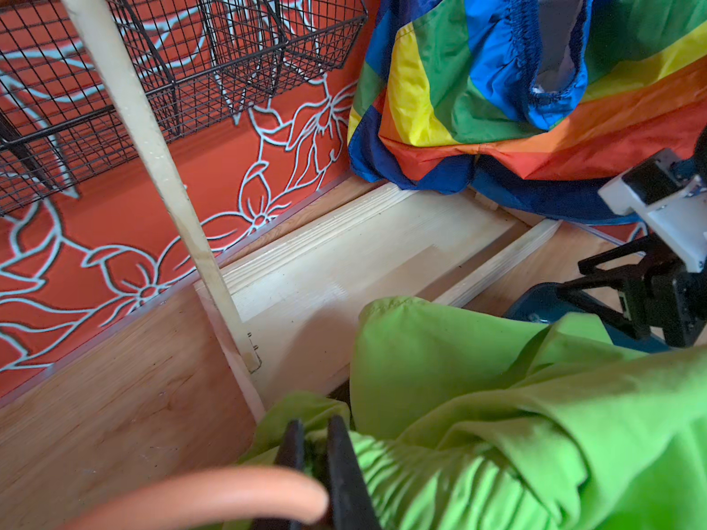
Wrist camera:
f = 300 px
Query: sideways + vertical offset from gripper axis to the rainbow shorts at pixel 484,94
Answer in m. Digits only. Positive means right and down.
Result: 0.217, -0.092
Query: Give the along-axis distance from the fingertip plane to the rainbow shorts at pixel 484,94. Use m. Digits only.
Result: 0.368
